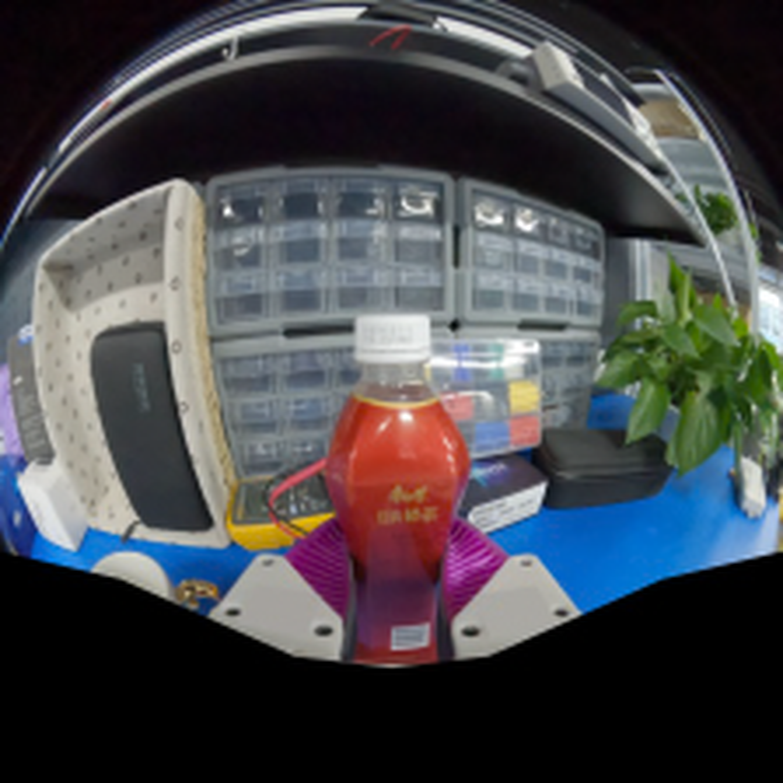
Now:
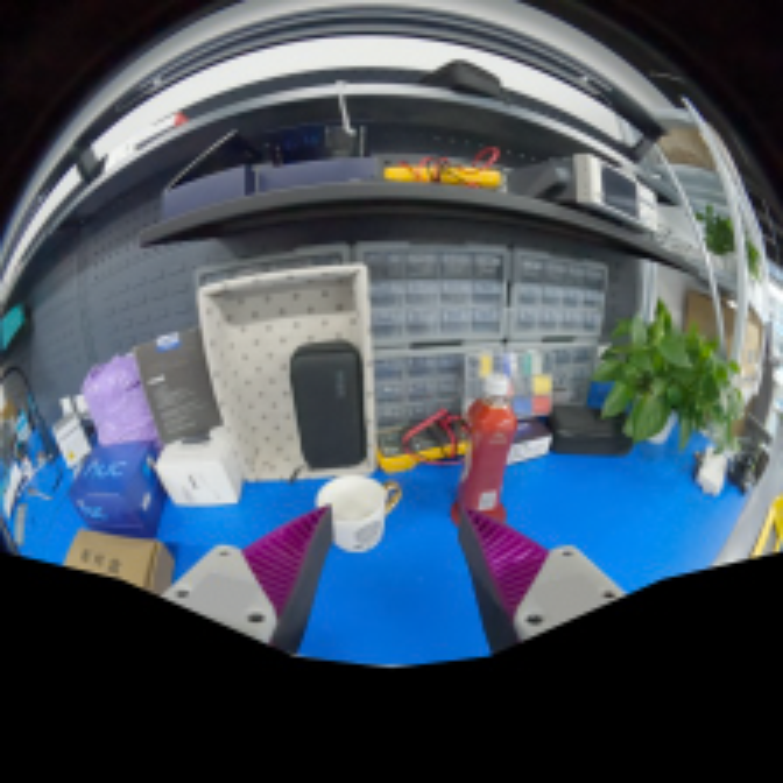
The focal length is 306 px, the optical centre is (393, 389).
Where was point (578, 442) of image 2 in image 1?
[587, 486]
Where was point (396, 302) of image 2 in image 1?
[263, 259]
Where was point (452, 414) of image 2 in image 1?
hidden
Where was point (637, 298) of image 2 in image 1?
[631, 291]
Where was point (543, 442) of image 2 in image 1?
[533, 494]
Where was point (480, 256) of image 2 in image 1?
[404, 185]
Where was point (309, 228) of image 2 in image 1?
hidden
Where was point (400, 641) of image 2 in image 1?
out of view
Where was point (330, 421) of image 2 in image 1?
[140, 453]
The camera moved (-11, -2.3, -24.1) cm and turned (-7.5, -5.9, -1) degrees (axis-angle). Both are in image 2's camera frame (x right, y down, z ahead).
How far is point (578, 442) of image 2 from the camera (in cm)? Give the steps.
Match in image 1: (587, 486)
Lens distortion: too large to triangulate
Estimated depth ≈ 50.9 cm
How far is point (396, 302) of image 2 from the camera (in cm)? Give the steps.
Match in image 1: (263, 259)
Lens distortion: too large to triangulate
Estimated depth ≈ 50.5 cm
